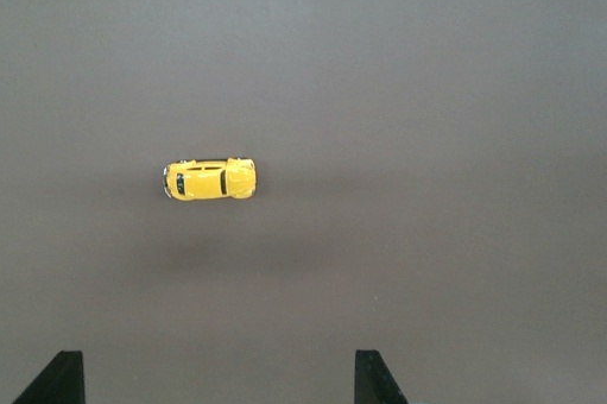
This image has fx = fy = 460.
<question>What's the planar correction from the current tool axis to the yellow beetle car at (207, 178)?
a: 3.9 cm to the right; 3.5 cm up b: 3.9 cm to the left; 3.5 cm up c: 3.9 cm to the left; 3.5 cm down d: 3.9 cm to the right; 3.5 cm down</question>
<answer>b</answer>
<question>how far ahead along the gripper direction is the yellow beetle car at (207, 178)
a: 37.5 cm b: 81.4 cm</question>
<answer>a</answer>
